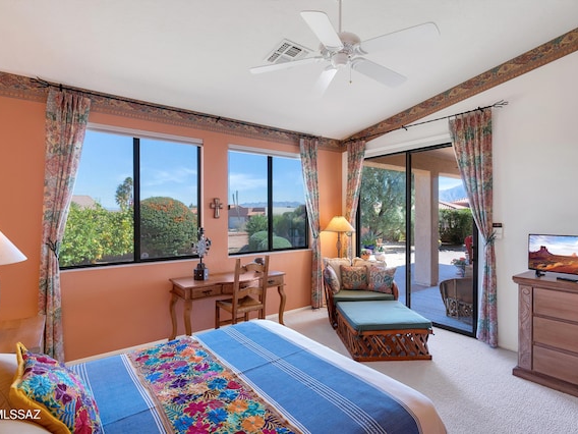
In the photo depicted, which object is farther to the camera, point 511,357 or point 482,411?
point 511,357

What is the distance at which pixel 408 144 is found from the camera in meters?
4.42

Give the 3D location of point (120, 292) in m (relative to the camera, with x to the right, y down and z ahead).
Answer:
(-1.80, 0.81, 3.22)

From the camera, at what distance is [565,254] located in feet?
9.39

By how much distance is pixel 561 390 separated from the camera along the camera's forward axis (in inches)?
104

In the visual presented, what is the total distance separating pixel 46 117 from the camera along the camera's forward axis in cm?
279

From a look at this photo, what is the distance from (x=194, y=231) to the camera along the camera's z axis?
3.82m

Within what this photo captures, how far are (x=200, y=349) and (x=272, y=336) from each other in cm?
48

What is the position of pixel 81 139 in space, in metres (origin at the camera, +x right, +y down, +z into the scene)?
(-2.00, -0.75, 2.91)

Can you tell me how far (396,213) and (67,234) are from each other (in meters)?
4.22

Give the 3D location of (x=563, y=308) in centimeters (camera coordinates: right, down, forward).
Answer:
(233, 78, 271)

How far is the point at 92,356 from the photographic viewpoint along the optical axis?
3056 mm

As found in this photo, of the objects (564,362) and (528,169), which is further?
(528,169)

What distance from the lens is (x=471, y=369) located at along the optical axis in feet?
9.87

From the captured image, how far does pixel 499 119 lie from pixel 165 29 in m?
3.57

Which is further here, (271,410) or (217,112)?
(217,112)

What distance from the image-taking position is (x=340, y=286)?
13.8 ft

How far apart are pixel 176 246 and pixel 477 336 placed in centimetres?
369

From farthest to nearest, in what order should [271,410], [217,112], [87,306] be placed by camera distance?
[217,112] > [87,306] > [271,410]

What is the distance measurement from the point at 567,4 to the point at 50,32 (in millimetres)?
4129

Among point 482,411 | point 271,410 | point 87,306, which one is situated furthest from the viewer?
point 87,306

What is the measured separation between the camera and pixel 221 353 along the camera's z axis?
1.86 meters

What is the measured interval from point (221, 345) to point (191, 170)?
2.45 m
